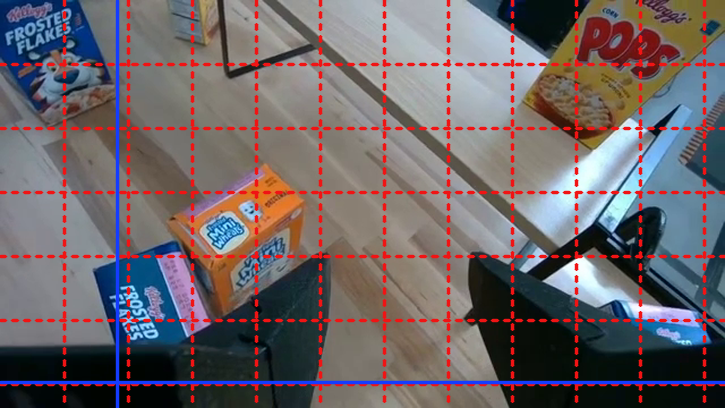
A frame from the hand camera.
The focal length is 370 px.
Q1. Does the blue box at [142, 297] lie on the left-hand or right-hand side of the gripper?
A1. Left.

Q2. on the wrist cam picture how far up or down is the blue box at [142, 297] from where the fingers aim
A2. Down by 0.051 metres.

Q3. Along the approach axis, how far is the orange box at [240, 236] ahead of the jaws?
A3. About 0.098 metres.

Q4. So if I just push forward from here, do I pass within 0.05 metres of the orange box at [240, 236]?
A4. No.

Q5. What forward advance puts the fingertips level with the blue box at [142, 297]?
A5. About 0.058 metres.

